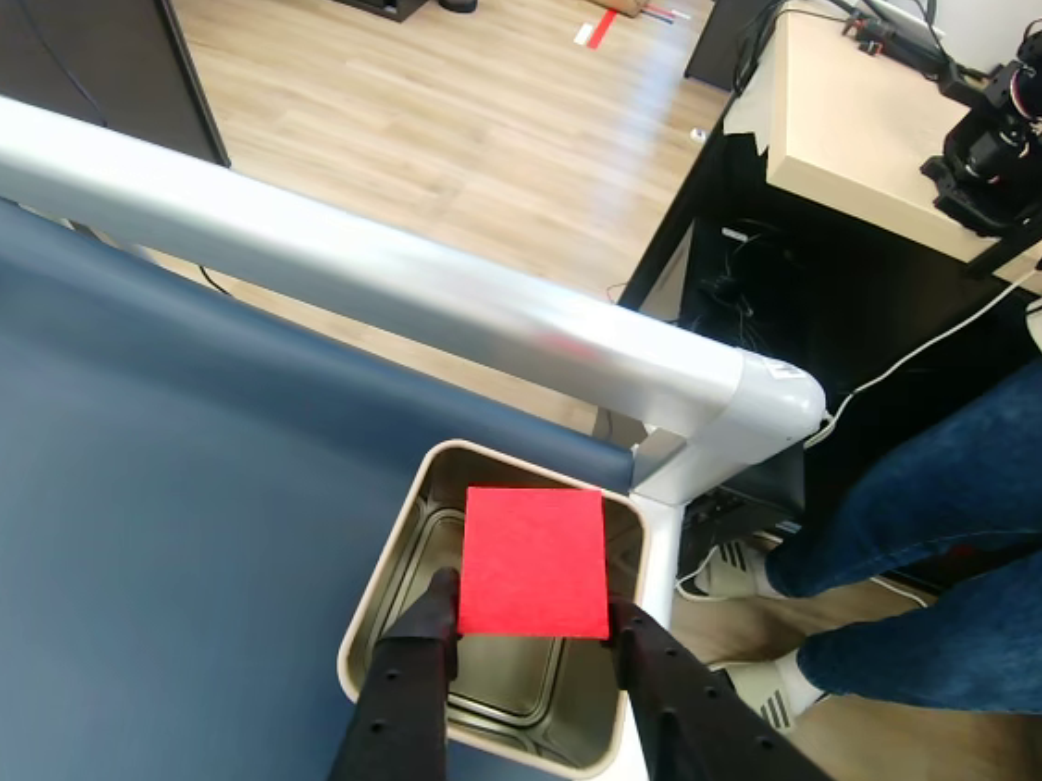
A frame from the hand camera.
The red cube @ (535,557) measures 3.8 cm across.
The estimated distance from the red cube @ (535,557) to the white metal rail @ (395,276) is 11.7 cm.
Of the white metal rail @ (395,276) and the red cube @ (535,557), the one in front from the camera's view is the red cube.
